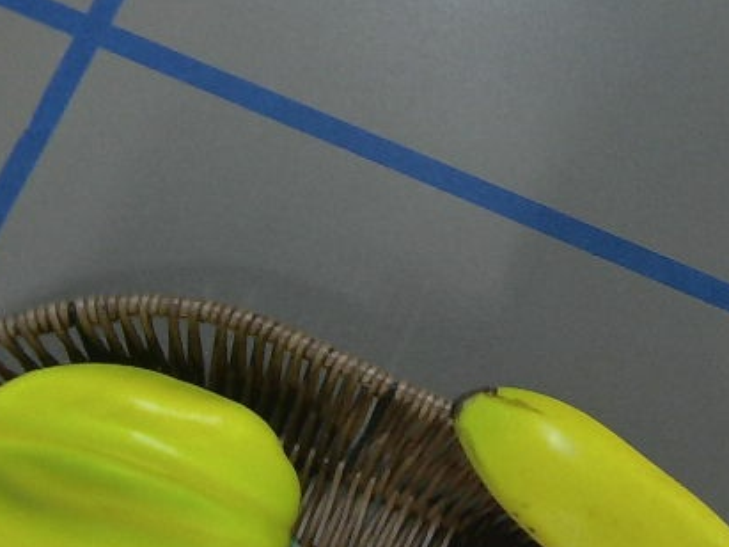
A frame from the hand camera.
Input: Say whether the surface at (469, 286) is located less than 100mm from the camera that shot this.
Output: No.
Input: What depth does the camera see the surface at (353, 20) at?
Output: 314mm.
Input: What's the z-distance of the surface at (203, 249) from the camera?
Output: 307mm.
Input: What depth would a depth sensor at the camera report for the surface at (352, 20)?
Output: 314mm.
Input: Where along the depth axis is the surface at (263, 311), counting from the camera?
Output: 304mm.
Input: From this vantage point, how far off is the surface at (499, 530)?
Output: 274mm.
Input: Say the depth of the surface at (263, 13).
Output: 314mm.
